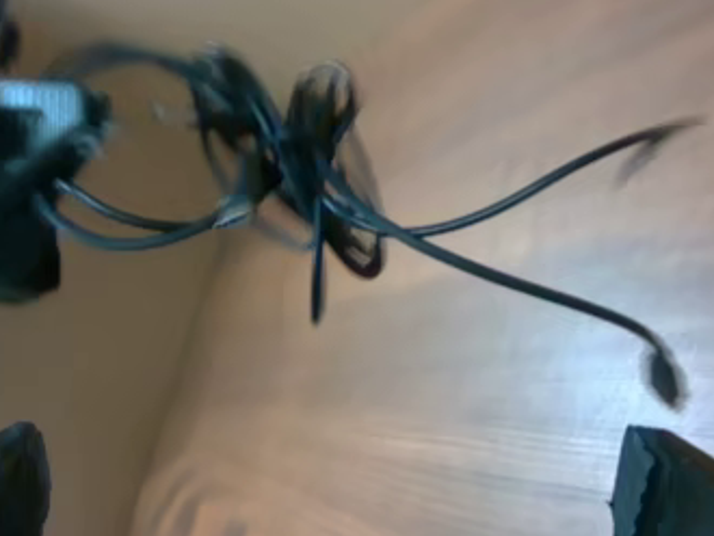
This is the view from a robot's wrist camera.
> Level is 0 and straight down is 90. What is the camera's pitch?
29°.
